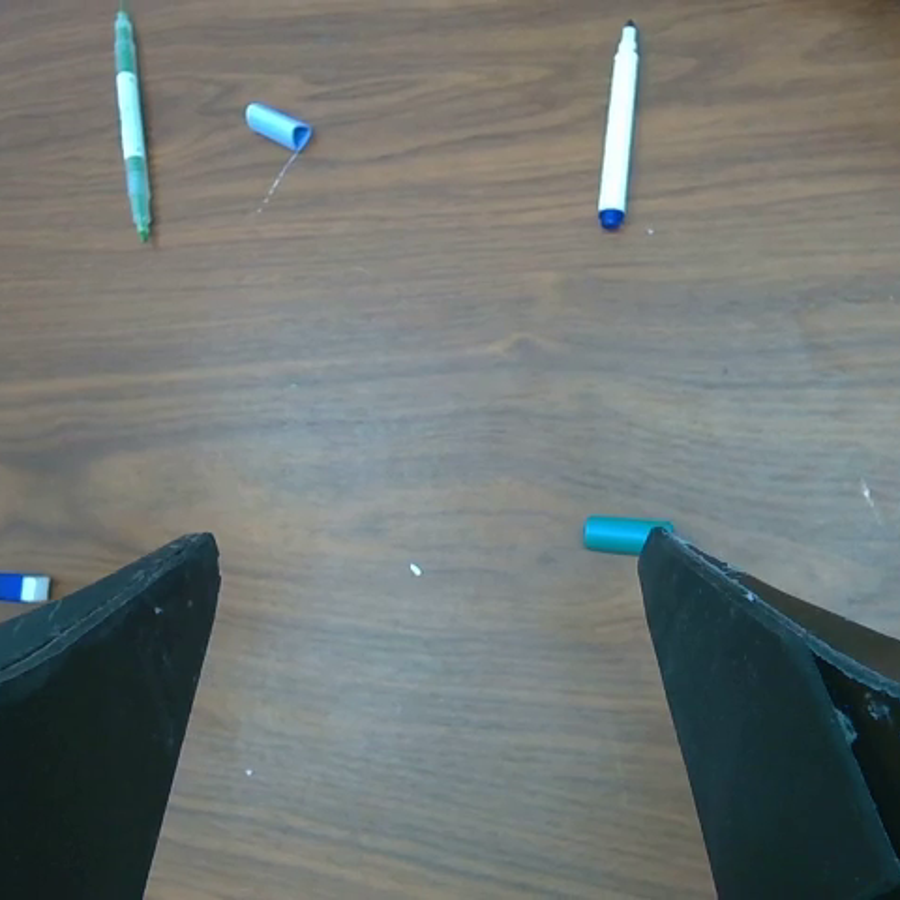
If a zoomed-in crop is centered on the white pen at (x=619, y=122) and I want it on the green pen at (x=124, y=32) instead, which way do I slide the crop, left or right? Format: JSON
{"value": "left"}
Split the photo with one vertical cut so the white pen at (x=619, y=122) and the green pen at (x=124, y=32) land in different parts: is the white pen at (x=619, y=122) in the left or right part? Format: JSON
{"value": "right"}
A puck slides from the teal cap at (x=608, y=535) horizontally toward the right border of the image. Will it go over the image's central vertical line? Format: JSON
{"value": "no"}
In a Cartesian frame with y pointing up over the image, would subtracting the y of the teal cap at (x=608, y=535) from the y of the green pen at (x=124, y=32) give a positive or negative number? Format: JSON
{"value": "positive"}
